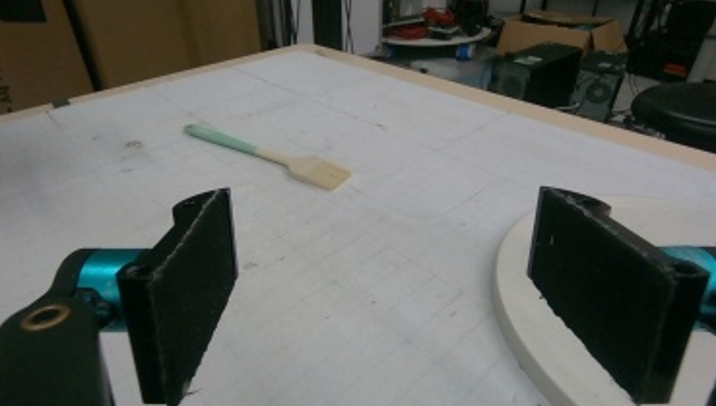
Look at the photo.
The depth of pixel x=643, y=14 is 258 cm.
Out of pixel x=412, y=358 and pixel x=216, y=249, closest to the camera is pixel x=216, y=249.
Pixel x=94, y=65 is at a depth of 164 cm.
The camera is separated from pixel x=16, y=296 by 25 cm.
